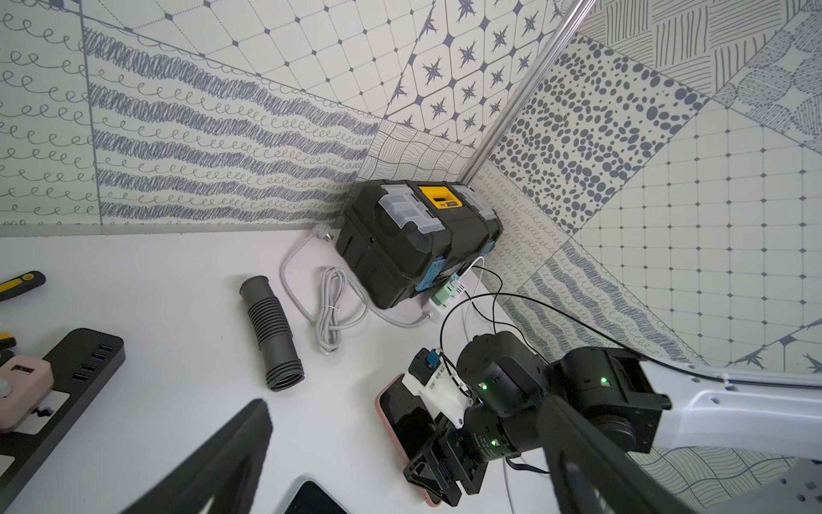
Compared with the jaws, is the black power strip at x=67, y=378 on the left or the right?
left
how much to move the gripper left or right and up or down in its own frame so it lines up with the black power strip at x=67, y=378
13 in to the left, 6 in down
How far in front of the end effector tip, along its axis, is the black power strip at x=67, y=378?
5 in
